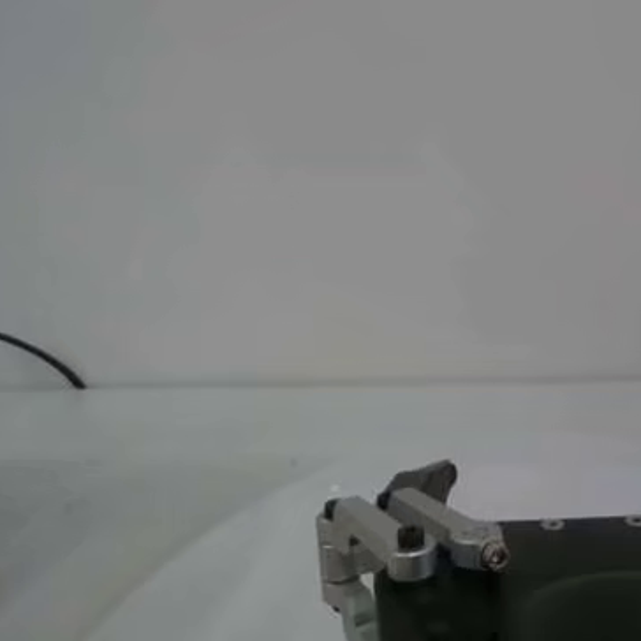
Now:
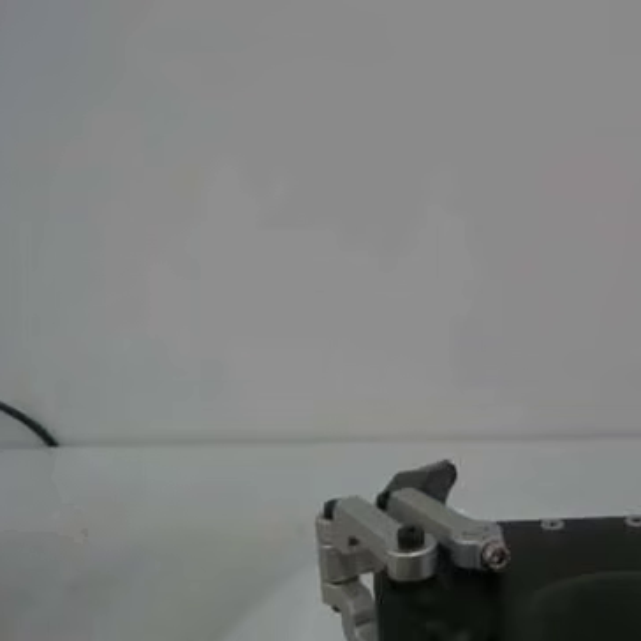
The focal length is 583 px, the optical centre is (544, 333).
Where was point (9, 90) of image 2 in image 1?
[7, 27]
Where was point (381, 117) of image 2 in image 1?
[371, 37]
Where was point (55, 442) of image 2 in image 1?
[81, 384]
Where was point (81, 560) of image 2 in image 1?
[81, 486]
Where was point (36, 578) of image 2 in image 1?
[37, 501]
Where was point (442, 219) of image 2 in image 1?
[440, 146]
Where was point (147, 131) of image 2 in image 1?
[140, 64]
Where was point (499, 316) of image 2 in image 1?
[502, 249]
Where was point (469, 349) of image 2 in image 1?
[473, 286]
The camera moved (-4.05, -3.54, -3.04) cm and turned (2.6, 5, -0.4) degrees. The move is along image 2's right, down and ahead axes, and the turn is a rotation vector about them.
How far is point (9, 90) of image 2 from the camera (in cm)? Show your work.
In image 1: (7, 27)
Lens distortion: small
With the camera's turn undone = (7, 27) rotated by (-2.6, -5, 0.4) degrees = (-78, 30)
Parallax in x = -78 - 9 = -87 px
Pixels from centre = -78 - 544 = -622 px
Depth = (focal length * move right - pixels from centre * move ahead) / parallax = (583 * (-4.05) - (-622) * (-3.04)) / (-87) = (-2361.15 - 1890.88) / (-87) = -4252.03 / (-87) = 48.9 cm
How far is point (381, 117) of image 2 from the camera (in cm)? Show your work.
In image 1: (371, 37)
Lens distortion: small
With the camera's turn undone = (371, 37) rotated by (-2.6, -5, 0.4) degrees = (321, 60)
Parallax in x = 321 - 381 = -60 px
Pixels from centre = 321 - 544 = -223 px
Depth = (focal length * move right - pixels from centre * move ahead) / parallax = (583 * (-4.05) - (-223) * (-3.04)) / (-60) = (-2361.15 - 677.92) / (-60) = -3039.07 / (-60) = 50.7 cm
